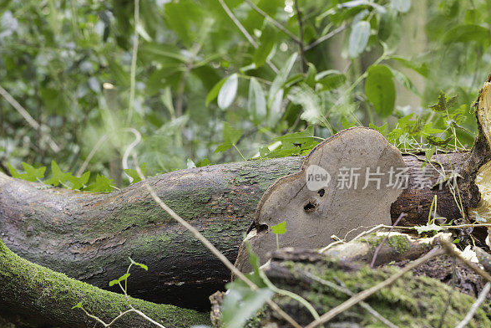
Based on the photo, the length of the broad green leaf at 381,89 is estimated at 12 cm.
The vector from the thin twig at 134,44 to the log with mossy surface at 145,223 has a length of 87 cm.
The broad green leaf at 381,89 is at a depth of 162 cm.
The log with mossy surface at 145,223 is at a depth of 125 cm.
